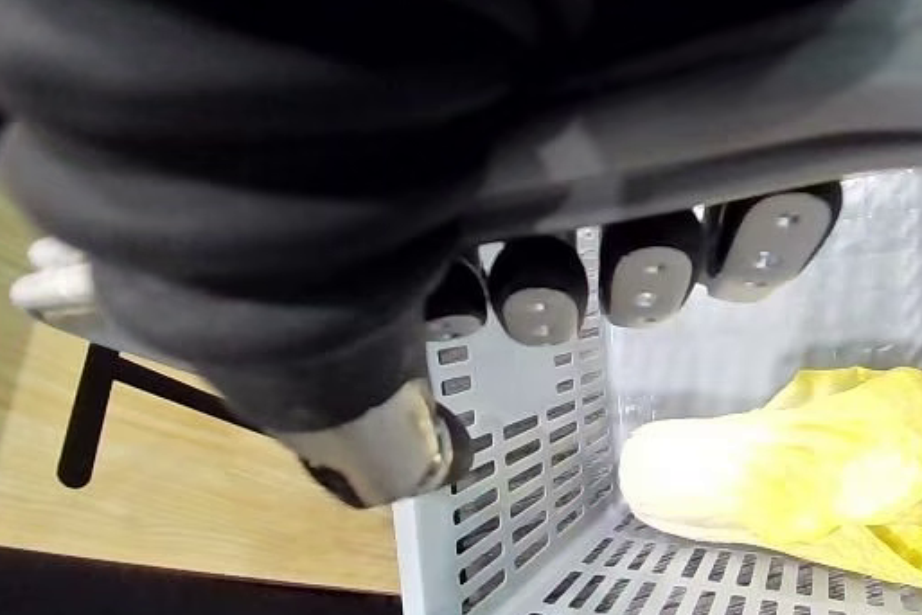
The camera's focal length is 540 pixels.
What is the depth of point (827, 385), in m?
0.30
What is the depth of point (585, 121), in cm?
6.1
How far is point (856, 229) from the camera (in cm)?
30.6
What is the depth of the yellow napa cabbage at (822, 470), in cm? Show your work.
True size ≈ 10.4 cm
Opposite edges: (803, 560), (845, 369)
Size in pixels = √((845 - 803)² + (560 - 369)²) = 196 px
Distance = focal length × true size / size in pixels = 540 × 10.4 / 196 = 28.7 cm
